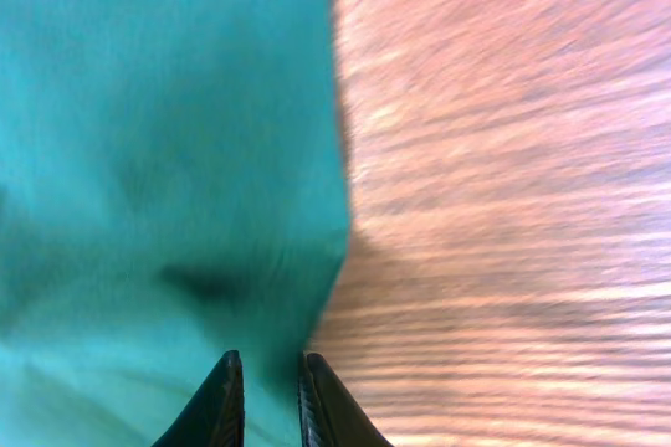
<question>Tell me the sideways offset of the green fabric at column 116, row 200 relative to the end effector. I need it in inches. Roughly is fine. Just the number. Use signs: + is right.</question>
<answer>-3</answer>
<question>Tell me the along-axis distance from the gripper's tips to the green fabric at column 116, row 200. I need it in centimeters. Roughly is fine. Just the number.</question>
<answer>9</answer>
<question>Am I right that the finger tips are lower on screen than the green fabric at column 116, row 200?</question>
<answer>yes</answer>
